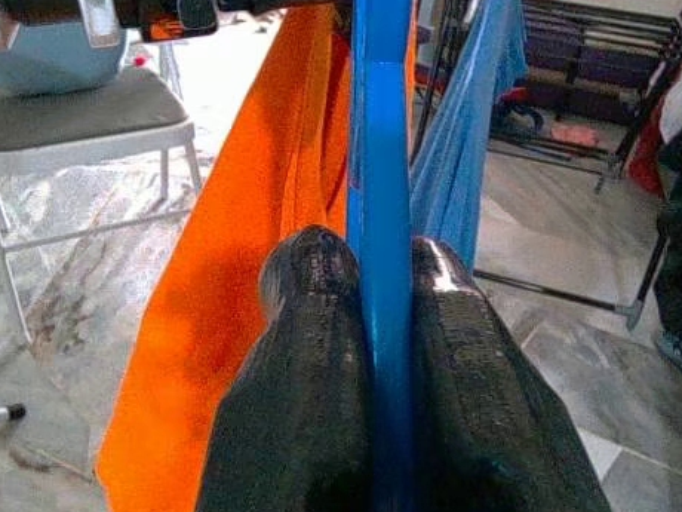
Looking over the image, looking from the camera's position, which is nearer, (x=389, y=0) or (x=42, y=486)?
(x=389, y=0)

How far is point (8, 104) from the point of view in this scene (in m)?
1.042

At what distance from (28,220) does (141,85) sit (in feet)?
1.619

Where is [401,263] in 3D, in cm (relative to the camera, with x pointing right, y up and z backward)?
(0.7, -0.1, -7.7)

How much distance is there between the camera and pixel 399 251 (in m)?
0.077

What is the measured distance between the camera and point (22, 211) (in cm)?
141.5

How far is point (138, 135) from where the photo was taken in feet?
3.284

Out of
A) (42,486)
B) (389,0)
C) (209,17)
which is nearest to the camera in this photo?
(389,0)

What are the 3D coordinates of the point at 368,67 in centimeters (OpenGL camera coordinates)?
(0.4, 2.7, -8.6)

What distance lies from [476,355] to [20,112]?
1139mm

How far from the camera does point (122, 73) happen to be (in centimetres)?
118.6

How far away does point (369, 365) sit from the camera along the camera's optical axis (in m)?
0.071

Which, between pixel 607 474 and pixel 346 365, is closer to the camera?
pixel 346 365

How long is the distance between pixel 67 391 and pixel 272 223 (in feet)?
3.220

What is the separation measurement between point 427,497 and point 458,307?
2.2cm

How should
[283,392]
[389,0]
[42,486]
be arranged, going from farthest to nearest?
1. [42,486]
2. [389,0]
3. [283,392]

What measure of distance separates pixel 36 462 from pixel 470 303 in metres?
1.043

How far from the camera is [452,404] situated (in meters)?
0.062

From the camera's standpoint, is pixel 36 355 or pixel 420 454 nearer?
pixel 420 454

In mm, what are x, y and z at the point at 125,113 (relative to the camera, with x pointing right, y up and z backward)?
(-377, 249, -1038)

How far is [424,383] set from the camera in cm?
6.6

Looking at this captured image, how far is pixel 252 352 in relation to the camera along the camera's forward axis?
0.229ft
